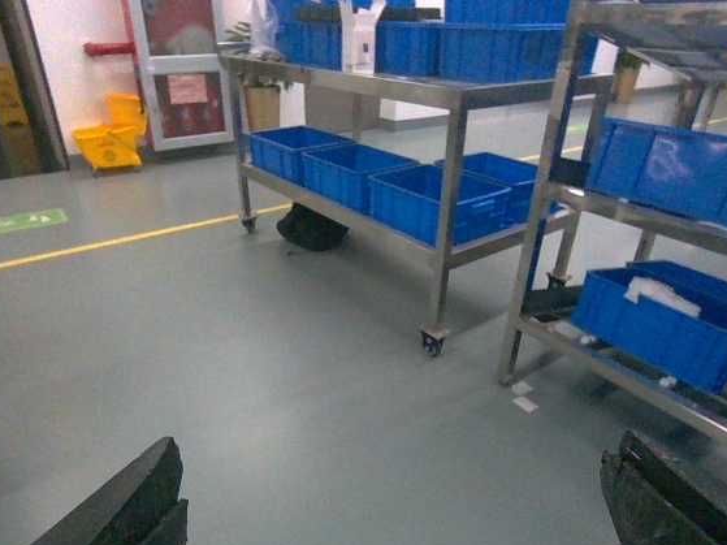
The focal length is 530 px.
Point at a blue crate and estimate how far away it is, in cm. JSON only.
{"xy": [337, 172], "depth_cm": 211.6}
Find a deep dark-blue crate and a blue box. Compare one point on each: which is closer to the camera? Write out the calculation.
Deep dark-blue crate: at (704, 351), depth ≈ 130.8 cm
Blue box: at (693, 174), depth ≈ 116.7 cm
Comparison: 116.7 < 130.8
Closer: blue box
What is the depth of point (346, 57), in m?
1.939
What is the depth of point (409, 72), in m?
1.932
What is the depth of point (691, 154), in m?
1.166
